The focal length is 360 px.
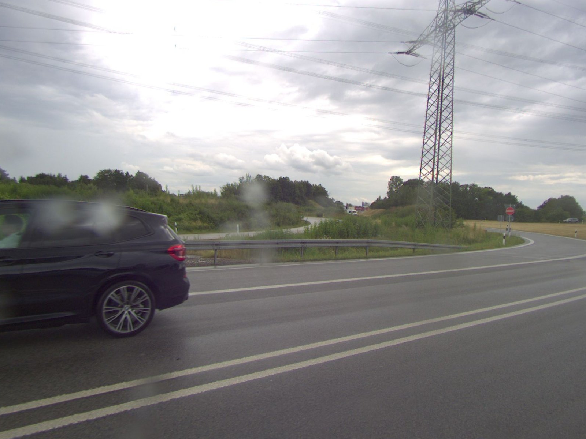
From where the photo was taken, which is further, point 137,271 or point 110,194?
point 110,194

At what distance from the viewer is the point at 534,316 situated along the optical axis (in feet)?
20.2

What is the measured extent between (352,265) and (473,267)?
4.38 meters

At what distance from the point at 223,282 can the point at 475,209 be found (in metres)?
40.1

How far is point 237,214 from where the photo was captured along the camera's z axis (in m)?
46.1

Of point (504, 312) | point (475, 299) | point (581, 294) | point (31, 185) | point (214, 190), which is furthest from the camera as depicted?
point (214, 190)

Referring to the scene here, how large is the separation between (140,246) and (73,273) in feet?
2.75

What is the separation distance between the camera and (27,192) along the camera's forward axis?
105 feet

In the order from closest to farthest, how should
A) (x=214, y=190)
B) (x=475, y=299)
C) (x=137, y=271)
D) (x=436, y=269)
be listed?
(x=137, y=271)
(x=475, y=299)
(x=436, y=269)
(x=214, y=190)

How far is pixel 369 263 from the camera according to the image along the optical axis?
13.3 metres

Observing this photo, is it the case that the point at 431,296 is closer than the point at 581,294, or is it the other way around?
the point at 431,296

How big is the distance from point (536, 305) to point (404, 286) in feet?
8.28

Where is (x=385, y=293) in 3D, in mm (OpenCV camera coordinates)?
(1930, 1491, 7675)

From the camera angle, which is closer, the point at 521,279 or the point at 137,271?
the point at 137,271

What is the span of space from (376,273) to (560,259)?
10503 mm

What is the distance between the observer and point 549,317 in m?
6.24

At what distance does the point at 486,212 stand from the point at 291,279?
1440 inches

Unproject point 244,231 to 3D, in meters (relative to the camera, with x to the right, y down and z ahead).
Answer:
(-0.76, 0.17, 5.64)

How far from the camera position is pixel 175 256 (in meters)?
4.88

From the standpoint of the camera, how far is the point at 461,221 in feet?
182

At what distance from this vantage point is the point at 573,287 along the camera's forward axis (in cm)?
934

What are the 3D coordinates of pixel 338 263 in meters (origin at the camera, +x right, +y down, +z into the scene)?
(1.57, 1.50, 12.76)

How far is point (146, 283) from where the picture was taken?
4415 millimetres
